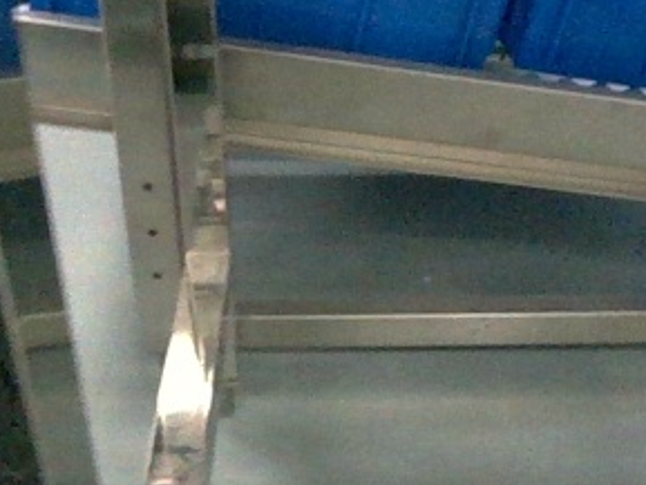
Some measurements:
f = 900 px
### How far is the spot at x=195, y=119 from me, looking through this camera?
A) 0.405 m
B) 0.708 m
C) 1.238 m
B

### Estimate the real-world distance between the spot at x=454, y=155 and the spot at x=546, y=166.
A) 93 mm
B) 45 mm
A

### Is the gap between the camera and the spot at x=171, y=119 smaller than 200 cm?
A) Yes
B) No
A

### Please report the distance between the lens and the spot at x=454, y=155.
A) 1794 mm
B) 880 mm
B

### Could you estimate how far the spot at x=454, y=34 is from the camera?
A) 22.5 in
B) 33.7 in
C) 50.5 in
B

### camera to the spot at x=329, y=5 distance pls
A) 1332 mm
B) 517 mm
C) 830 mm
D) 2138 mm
C

